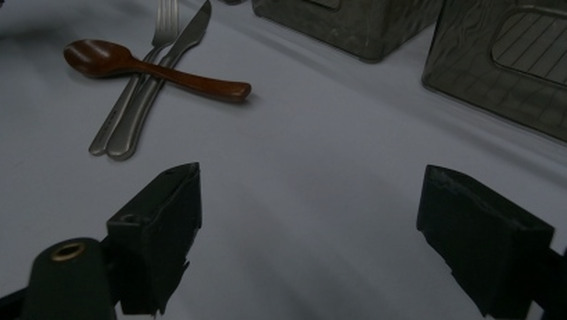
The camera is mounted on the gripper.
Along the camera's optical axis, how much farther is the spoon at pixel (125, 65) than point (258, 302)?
About 11.2 centimetres.
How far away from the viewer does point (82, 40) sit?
About 25.3 centimetres.
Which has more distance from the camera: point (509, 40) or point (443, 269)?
Point (509, 40).
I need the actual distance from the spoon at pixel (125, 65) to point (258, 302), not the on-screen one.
About 21.0 centimetres.
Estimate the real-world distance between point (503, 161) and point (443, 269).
About 7.4 centimetres.
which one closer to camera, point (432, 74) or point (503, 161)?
Point (503, 161).
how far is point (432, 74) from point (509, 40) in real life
About 8.2 centimetres.
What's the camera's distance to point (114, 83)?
About 24.4 centimetres.
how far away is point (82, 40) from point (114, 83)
About 5.3 centimetres.
